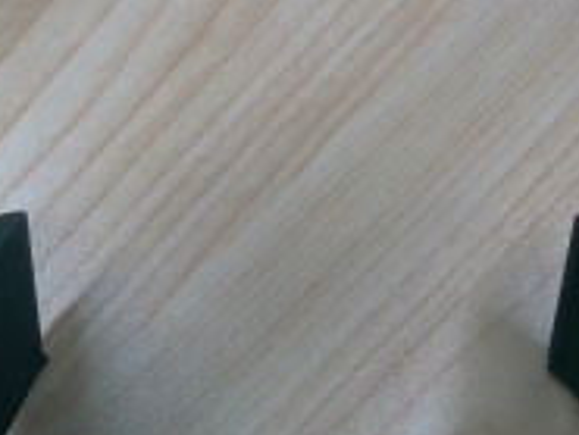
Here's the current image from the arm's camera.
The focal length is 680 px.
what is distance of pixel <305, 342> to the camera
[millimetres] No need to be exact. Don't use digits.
One hundred four millimetres
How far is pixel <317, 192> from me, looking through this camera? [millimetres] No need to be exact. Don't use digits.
One hundred seventeen millimetres
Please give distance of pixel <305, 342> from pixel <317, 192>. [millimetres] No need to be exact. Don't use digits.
Twenty-seven millimetres
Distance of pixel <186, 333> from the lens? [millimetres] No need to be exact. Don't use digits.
One hundred three millimetres
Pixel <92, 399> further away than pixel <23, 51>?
No
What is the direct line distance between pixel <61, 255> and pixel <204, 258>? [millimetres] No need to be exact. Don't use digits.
Twenty-three millimetres
